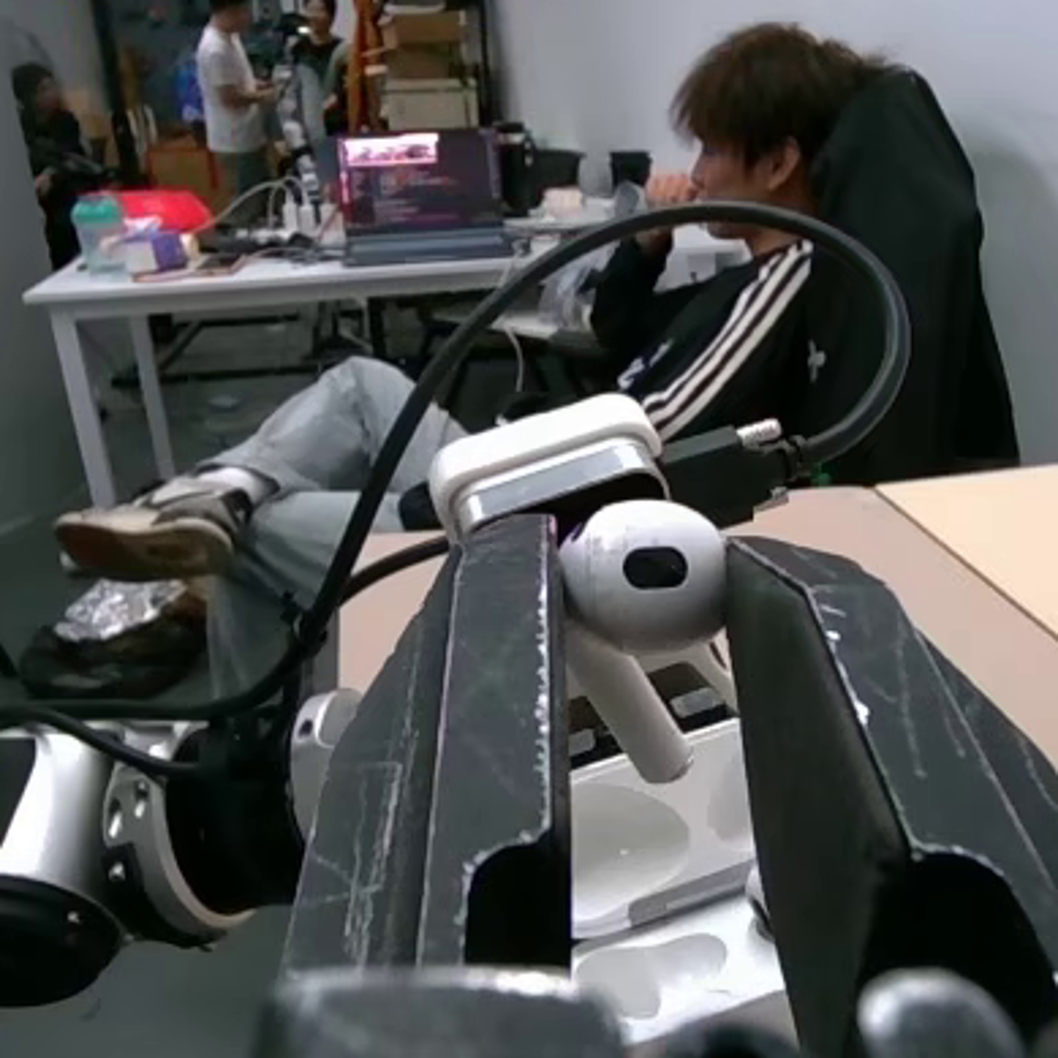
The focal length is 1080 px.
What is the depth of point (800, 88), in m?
1.171
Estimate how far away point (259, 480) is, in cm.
124.6
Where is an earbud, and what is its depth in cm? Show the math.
Position in the image: (643, 569)
Endpoints: (643, 501), (643, 654)
Apparent span = 654 - 501 = 153 px
Physical span ≈ 1.5 cm
Depth = focal length * physical span / apparent span = 1080 * 1.5 / 153 = 10.6 cm
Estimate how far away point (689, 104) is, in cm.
124.0
